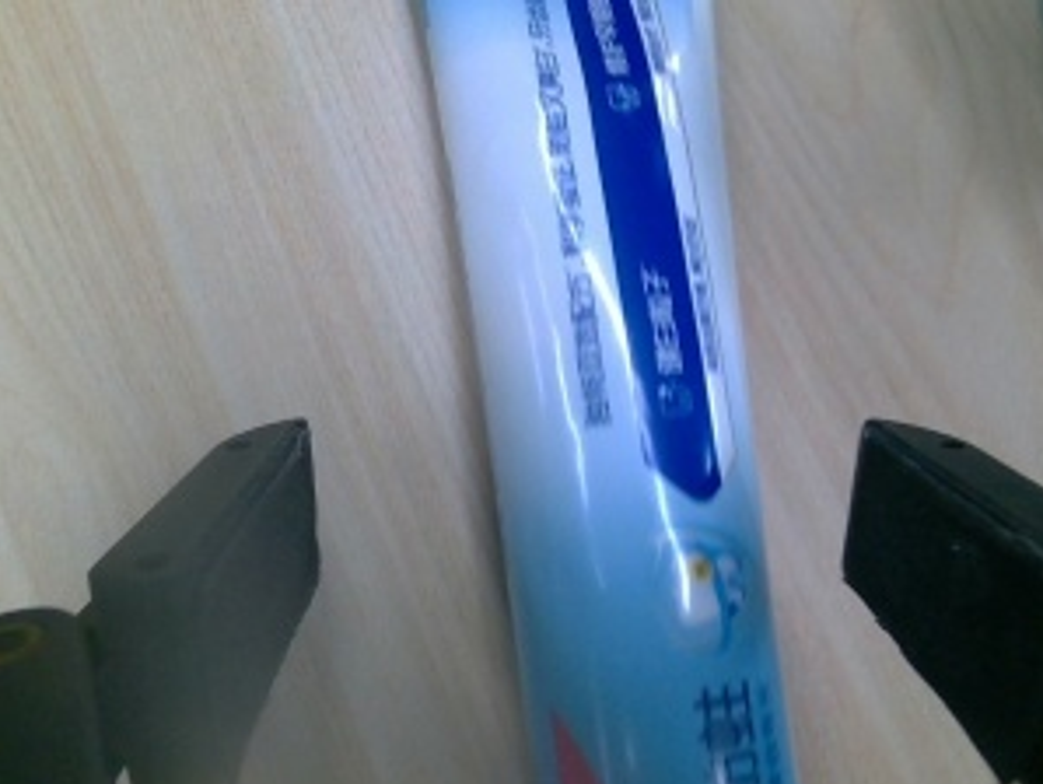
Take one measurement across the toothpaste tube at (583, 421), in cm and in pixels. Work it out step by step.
True size ≈ 3.6 cm
Opposite edges: (491, 432), (744, 404)
Size in pixels = √((744 - 491)² + (432 - 404)²) = 255 px
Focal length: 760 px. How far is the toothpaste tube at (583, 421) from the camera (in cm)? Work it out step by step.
Depth = focal length × true size / size in pixels = 760 × 3.6 / 255 = 10.7 cm
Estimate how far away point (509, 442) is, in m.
0.11
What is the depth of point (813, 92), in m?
0.14
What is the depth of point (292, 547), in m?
0.09
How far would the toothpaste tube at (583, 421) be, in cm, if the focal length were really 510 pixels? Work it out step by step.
Depth = focal length × true size / size in pixels = 510 × 3.6 / 255 = 7.2 cm
